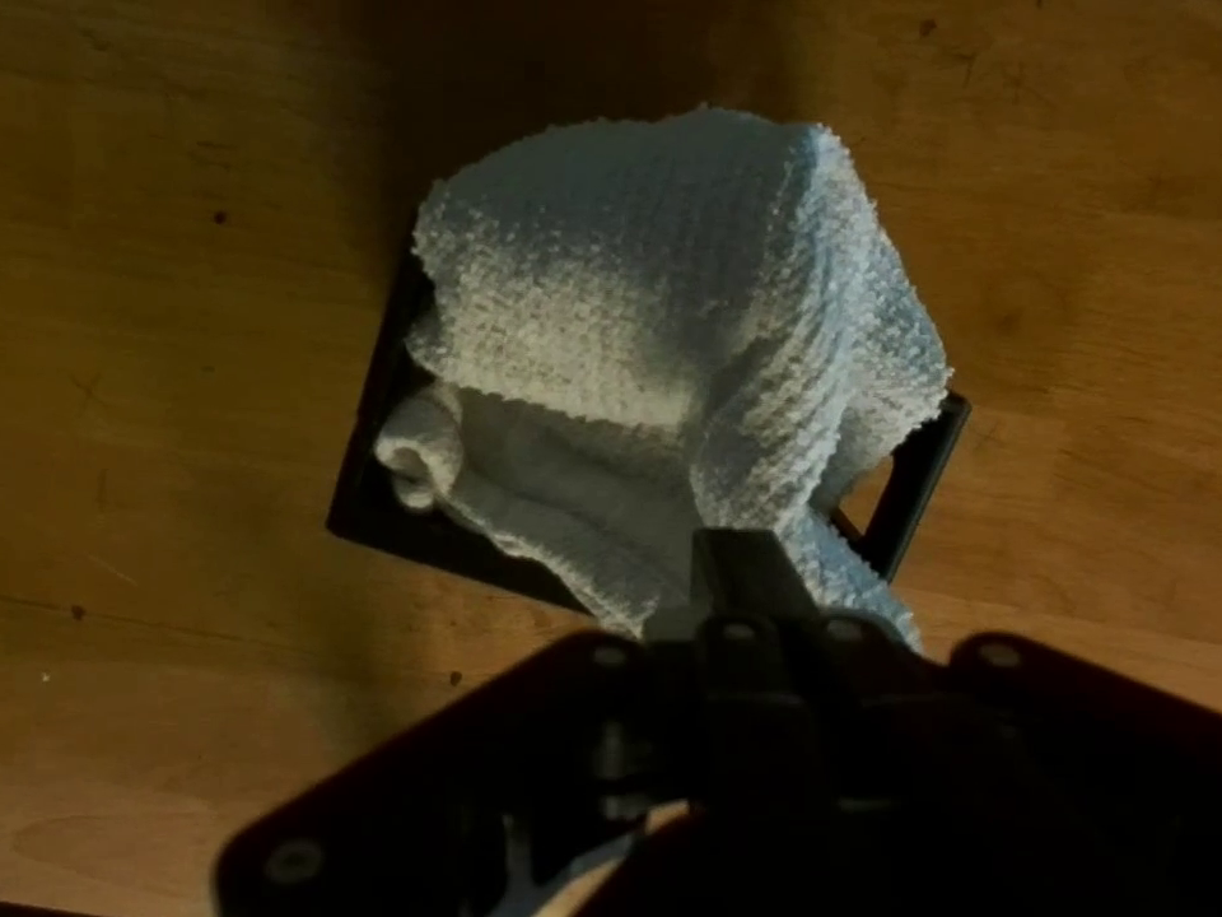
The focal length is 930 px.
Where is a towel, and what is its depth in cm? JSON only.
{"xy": [628, 256], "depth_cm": 18.2}
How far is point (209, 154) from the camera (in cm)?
32.5
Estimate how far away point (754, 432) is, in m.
0.181
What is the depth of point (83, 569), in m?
0.372
